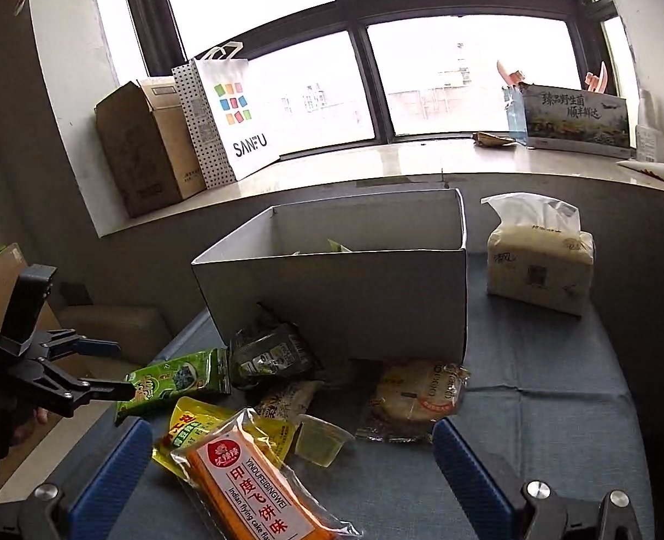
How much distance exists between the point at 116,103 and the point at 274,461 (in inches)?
38.97

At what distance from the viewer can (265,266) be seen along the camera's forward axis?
1.067 ft

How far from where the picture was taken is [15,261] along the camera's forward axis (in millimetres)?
592

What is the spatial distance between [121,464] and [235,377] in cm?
23.5

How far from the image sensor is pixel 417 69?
89.9 cm

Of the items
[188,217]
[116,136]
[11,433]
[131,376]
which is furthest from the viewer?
[116,136]

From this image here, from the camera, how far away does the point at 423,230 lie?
461 millimetres

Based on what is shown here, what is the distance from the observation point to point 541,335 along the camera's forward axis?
0.313 m

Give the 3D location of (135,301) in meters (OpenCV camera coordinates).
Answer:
(-0.599, 0.082, 0.906)

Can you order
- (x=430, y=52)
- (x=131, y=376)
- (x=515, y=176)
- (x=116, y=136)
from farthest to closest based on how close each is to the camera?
(x=430, y=52) > (x=116, y=136) > (x=515, y=176) > (x=131, y=376)

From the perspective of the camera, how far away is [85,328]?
94.1cm

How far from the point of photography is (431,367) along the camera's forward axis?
288 mm

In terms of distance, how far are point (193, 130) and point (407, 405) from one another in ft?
3.027

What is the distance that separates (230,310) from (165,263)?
1.667ft

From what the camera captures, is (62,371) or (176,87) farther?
(176,87)

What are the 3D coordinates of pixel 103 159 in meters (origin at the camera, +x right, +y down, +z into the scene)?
(-0.679, -0.373, 0.826)

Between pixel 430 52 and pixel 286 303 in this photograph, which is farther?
pixel 430 52

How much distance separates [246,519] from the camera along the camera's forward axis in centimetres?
17.5

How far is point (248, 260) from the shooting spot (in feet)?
1.077

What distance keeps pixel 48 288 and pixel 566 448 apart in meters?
0.443

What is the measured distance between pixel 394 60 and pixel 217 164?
2.097 feet

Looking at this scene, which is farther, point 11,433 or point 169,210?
point 169,210

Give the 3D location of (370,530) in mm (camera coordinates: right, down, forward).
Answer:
(32, 171, 175)
